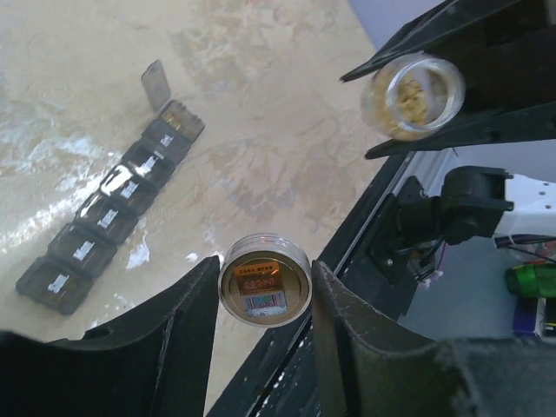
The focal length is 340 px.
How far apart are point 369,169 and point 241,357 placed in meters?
0.33

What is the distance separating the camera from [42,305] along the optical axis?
219 millimetres

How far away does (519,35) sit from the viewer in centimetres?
19.8

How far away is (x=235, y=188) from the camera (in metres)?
0.36

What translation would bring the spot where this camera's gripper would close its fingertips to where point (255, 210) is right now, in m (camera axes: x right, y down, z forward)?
(-0.022, -0.025, 0.221)

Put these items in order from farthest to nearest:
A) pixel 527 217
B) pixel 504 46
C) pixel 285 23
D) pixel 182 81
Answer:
pixel 285 23 > pixel 527 217 > pixel 182 81 > pixel 504 46

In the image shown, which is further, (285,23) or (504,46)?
(285,23)

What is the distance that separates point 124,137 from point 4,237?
0.12m

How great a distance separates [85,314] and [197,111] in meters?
0.21

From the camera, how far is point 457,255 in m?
0.61

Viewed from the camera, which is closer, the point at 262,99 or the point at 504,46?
the point at 504,46

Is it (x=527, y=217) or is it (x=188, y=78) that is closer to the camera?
(x=188, y=78)

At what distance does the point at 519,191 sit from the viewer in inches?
15.69

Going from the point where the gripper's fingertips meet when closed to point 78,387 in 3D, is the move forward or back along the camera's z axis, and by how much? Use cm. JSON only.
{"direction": "back", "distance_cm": 10.4}

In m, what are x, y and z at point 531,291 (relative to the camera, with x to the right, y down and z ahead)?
(0.517, 0.167, 0.699)

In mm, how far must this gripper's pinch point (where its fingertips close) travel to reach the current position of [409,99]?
115

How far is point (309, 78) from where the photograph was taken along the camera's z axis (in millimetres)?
479

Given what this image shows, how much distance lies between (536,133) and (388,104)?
0.313 ft

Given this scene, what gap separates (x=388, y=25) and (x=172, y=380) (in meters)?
0.71

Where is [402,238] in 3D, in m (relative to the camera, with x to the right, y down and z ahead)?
(0.176, 0.040, 0.499)

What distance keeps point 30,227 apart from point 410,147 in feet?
0.91

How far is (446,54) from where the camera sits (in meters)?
0.24

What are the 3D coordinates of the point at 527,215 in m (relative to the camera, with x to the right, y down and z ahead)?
(0.283, 0.005, 0.388)

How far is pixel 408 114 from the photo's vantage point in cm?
17.8

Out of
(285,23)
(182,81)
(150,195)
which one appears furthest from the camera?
(285,23)

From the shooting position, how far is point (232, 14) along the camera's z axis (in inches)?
16.33

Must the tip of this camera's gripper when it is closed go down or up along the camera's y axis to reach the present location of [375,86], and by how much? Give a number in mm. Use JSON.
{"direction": "up", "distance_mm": 93}
